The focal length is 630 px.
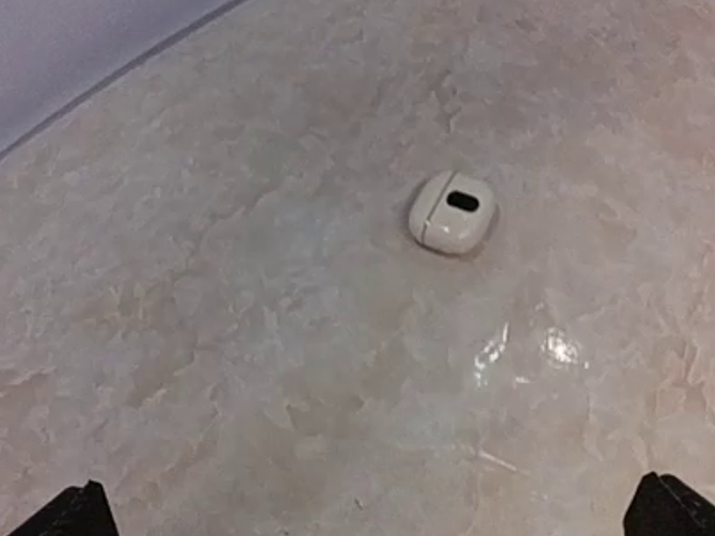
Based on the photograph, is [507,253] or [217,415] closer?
[217,415]

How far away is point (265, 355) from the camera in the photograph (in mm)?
341

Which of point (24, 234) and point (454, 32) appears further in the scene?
point (454, 32)

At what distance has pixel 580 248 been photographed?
35.8 centimetres

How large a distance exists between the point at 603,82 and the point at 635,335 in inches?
8.57

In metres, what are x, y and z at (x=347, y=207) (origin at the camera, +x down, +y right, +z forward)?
(-0.038, -0.006, 0.397)

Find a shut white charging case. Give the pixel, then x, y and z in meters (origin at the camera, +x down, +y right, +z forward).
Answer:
(452,211), at (-0.032, 0.054, 0.355)

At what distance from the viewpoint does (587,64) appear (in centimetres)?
45.5

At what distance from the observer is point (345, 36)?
506mm

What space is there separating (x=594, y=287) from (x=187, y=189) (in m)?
0.273

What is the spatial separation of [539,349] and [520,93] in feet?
0.692

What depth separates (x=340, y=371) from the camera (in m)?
0.331

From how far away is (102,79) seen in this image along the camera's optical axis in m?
0.541

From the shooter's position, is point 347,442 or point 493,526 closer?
point 493,526

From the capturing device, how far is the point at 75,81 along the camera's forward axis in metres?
0.521

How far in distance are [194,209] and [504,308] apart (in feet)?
0.691

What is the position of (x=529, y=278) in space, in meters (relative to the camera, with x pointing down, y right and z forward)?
(0.007, 0.098, 0.350)

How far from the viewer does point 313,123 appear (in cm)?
44.5
